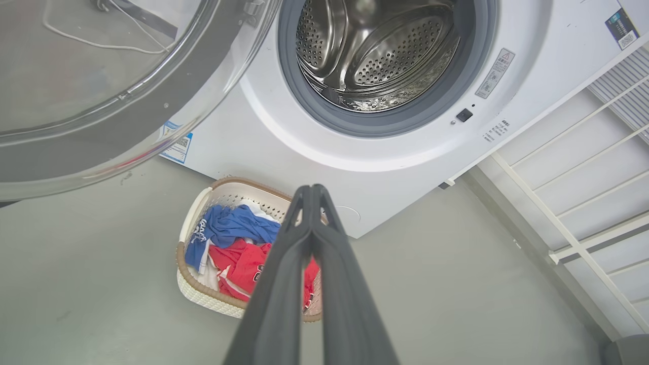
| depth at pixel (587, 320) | 1.409 m |
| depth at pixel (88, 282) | 0.403 m |
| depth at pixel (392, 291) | 0.756 m |
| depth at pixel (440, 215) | 1.198 m |
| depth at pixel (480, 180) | 1.694 m |
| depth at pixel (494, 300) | 1.011 m |
